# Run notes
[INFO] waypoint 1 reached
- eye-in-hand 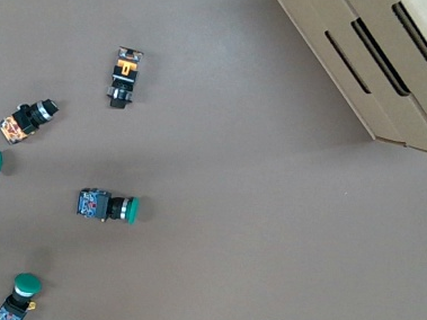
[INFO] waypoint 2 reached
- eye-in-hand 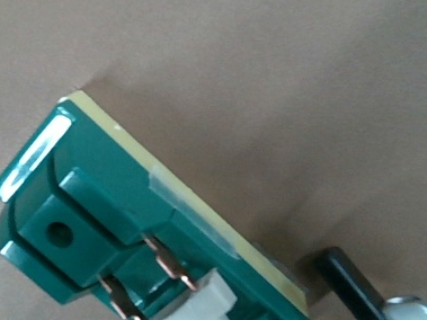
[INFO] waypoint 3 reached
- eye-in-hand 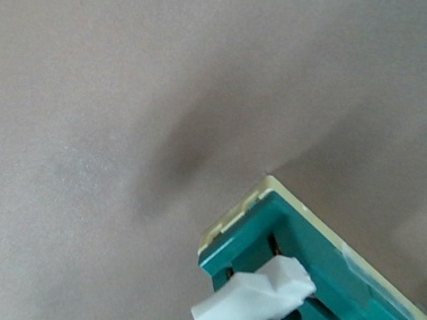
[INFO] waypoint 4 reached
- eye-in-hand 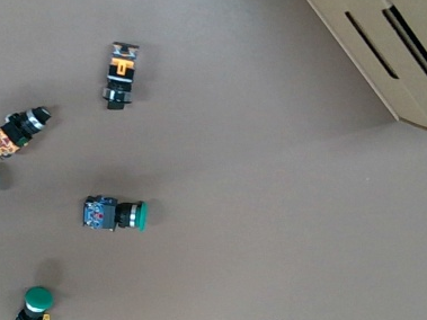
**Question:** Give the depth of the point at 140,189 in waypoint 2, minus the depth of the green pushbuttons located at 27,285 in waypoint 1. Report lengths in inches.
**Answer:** -17.4 inches

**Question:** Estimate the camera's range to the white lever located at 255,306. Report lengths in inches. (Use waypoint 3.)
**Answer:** 5.6 inches

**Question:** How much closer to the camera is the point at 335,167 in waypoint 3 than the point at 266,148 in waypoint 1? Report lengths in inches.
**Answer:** 16.6 inches

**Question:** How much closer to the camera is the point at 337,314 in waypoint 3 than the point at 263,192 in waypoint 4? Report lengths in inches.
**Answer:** 16.7 inches

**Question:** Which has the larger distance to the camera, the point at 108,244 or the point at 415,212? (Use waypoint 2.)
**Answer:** the point at 415,212

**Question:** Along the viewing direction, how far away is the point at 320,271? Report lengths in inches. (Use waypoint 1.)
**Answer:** 25.3 inches

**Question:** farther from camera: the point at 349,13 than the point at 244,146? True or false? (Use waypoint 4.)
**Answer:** false

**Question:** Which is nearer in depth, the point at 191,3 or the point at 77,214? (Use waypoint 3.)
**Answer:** the point at 191,3

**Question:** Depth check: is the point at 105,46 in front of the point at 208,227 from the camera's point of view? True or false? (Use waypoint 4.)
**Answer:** true

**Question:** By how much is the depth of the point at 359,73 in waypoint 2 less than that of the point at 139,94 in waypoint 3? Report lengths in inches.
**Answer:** 1.2 inches

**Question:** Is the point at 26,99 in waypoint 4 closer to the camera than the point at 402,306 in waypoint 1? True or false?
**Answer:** true

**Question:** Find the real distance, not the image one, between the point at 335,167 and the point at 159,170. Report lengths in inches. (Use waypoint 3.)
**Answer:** 2.9 inches

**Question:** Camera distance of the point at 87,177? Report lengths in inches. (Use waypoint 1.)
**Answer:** 23.2 inches

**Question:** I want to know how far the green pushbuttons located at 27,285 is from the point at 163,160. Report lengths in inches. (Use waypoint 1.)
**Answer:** 10.2 inches

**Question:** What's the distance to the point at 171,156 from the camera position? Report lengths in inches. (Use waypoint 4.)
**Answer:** 21.6 inches

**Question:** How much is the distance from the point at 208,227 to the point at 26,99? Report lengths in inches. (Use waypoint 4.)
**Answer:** 11.1 inches

